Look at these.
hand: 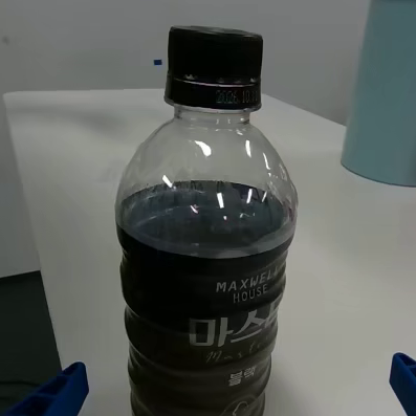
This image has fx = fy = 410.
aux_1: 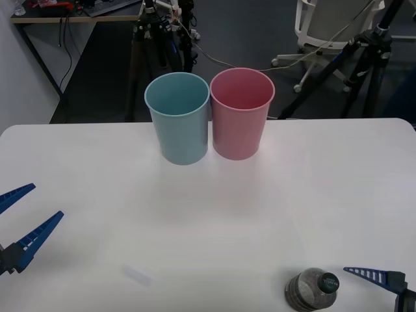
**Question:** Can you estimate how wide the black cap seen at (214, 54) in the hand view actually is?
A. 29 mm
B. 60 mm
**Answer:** A

